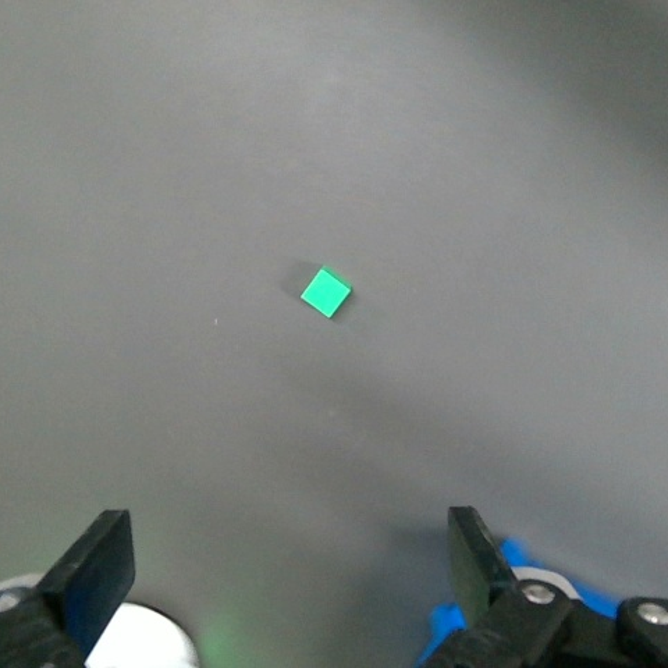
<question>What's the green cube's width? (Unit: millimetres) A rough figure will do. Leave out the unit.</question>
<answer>35</answer>
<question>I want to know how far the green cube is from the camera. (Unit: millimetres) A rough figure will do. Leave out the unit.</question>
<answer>526</answer>
